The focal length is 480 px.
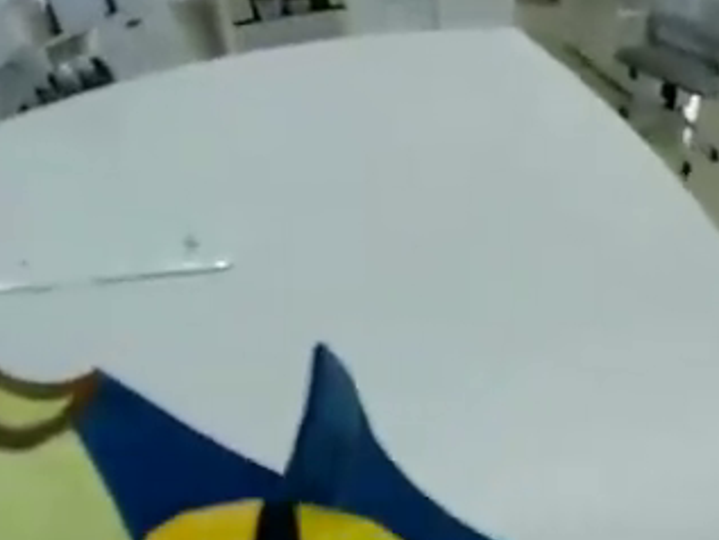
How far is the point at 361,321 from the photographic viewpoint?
0.322 meters

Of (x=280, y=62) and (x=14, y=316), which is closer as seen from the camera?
(x=14, y=316)

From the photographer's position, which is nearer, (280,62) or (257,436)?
(257,436)

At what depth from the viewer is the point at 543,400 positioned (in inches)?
10.44

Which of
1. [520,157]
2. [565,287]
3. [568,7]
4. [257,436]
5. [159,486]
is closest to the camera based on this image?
[159,486]

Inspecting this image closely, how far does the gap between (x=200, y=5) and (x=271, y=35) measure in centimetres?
143.9

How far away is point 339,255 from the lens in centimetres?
37.3

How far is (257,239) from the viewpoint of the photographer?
39.7 cm

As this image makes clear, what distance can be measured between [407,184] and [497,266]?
0.129 meters

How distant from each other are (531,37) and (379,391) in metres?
3.403

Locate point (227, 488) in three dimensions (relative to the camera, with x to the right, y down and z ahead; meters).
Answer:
(-0.068, 0.120, 0.234)

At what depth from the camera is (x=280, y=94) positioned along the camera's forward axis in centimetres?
63.6

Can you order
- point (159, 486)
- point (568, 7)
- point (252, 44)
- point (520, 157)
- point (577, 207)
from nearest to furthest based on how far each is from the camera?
point (159, 486) < point (577, 207) < point (520, 157) < point (568, 7) < point (252, 44)

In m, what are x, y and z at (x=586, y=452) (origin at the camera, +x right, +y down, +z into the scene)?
(0.133, 0.100, 0.237)

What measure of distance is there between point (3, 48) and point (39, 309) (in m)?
2.558

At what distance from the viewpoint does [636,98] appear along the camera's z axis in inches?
77.13

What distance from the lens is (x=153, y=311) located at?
0.345 meters

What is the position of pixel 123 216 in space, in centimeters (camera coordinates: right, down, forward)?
(-24.1, -5.7, 44.8)

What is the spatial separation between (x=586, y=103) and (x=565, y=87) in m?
0.053

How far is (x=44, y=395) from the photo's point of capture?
0.929 feet

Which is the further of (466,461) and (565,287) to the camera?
(565,287)

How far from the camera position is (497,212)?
39.4cm

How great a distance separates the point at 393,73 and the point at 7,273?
0.566 m
